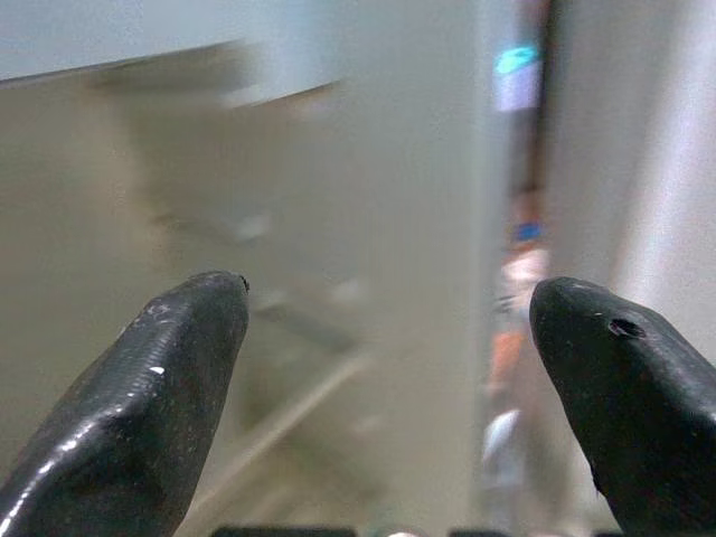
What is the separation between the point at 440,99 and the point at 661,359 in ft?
0.45

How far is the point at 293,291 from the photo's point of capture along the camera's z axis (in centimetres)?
30.3

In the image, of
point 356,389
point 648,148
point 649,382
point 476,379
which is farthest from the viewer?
point 356,389

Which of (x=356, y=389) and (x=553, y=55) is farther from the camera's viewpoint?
(x=356, y=389)

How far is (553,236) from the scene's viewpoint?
0.579ft

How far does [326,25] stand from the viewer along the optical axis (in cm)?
18.2

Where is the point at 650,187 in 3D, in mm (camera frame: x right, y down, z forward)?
(92, -26, 142)

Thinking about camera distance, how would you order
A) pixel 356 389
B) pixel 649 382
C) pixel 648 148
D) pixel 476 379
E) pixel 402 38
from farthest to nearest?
1. pixel 356 389
2. pixel 476 379
3. pixel 402 38
4. pixel 648 148
5. pixel 649 382

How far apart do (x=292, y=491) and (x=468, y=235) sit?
0.985ft

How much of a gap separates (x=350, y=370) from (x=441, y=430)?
0.07m

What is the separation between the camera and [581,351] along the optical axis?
80mm

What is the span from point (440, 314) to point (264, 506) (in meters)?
0.26

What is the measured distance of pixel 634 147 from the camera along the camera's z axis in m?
0.14

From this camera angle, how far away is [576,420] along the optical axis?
0.08 m

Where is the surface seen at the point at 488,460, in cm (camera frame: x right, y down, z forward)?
(7.9, 12.0, 28.0)

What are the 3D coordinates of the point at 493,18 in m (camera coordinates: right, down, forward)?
(0.044, -0.084, 0.151)

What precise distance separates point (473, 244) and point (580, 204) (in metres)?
0.05

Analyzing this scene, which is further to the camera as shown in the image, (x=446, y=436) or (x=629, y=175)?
(x=446, y=436)

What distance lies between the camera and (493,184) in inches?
7.15

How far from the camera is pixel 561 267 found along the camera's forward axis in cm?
18.1

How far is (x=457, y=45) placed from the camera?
0.528 ft

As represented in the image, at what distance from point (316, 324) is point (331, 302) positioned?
0.03m
